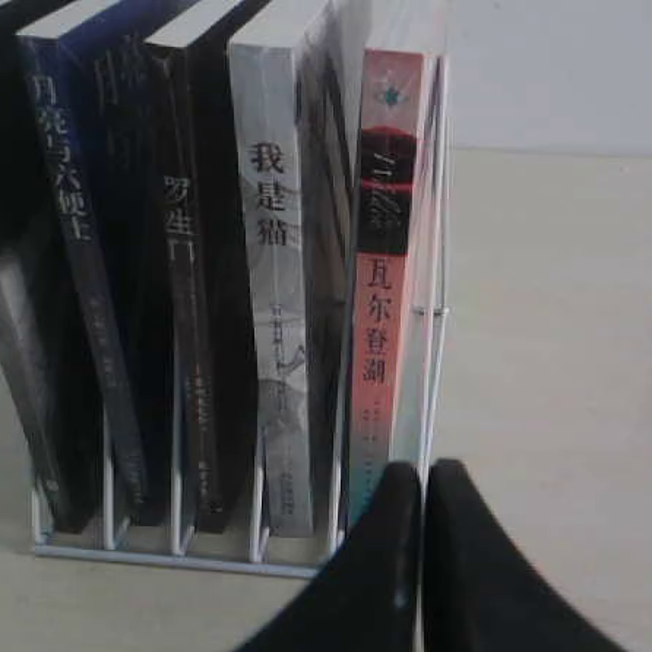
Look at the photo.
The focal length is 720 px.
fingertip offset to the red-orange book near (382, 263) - 0.013 meters to the left / 0.013 meters up / 0.109 meters forward.
